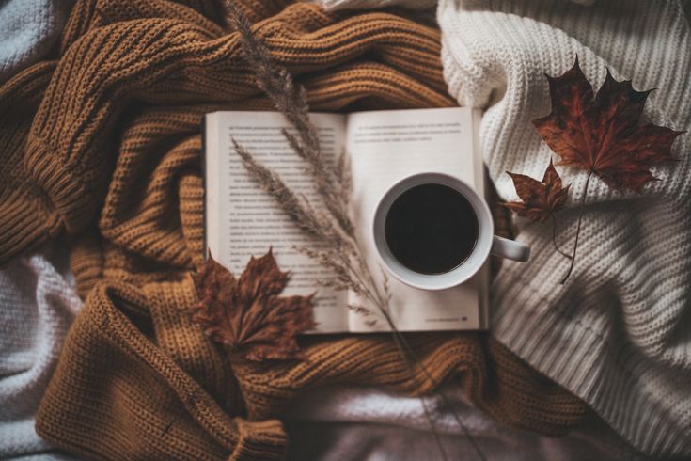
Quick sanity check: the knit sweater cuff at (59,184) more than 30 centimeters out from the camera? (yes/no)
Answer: yes
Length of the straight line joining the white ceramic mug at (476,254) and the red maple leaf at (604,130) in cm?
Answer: That's roughly 15.1 centimeters.
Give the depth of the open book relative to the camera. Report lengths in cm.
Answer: Roughly 66.0 centimeters from the viewpoint.
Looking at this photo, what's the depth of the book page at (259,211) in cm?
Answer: It's roughly 66.1 centimeters from the lens.
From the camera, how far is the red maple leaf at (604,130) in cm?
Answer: The depth is 61.0 centimeters.
